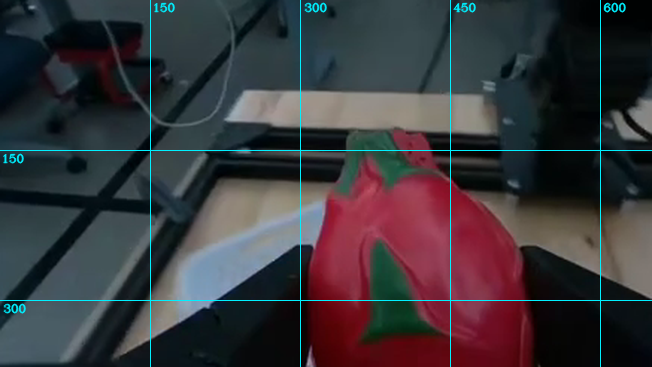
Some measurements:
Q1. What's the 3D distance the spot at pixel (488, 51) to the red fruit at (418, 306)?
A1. 273 cm

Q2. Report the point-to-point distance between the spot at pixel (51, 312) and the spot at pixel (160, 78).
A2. 142 cm

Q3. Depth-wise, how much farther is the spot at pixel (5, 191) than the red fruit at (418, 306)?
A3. 191 cm

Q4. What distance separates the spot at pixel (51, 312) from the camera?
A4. 150 cm

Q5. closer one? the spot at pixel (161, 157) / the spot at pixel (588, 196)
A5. The spot at pixel (588, 196)

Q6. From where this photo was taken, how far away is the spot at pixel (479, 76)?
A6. 236 cm

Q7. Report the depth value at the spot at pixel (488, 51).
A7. 256 cm

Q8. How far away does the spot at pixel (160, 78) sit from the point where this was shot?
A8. 258 cm

